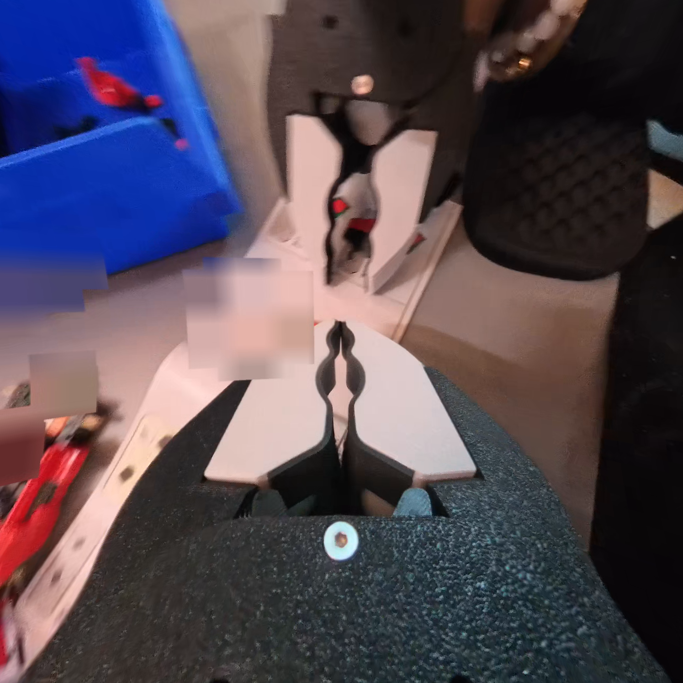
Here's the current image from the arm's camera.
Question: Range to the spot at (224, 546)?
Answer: 0.049 meters.

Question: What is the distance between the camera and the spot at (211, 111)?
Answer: 0.237 meters.

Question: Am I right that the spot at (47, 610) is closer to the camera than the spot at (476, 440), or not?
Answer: No.

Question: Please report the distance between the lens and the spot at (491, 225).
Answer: 0.199 meters.

